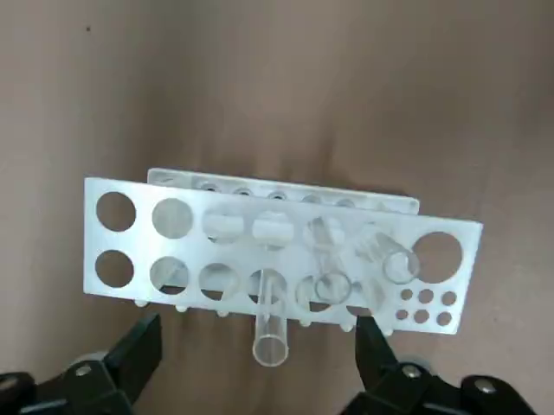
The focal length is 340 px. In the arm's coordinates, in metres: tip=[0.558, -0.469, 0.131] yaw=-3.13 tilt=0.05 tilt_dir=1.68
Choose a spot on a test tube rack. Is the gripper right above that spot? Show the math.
Test tube rack: at (280, 252)
Where the gripper would land: (263, 299)
Error right in the image ≈ 0.009 m
Error up in the image ≈ 0.023 m
Image right, in the arm's axes = (cos(yaw), sin(yaw)) = (cos(-3.13), sin(-3.13)) = (-1.000, -0.012)
Image up, in the arm's axes = (-sin(yaw), cos(yaw)) = (0.012, -1.000)
Move = error right × image right + error up × image up = 0.009 × (-1.000, -0.012) + 0.023 × (0.012, -1.000) = (-0.009, -0.023) m
New position = tip + move = (0.558, -0.469) + (-0.009, -0.023) = (0.549, -0.492) m
Length of the move = √((-0.009)² + (-0.023)²) = 0.025 m
Lined up (within 0.02 m)? 0.025 ≥ 0.02, so no
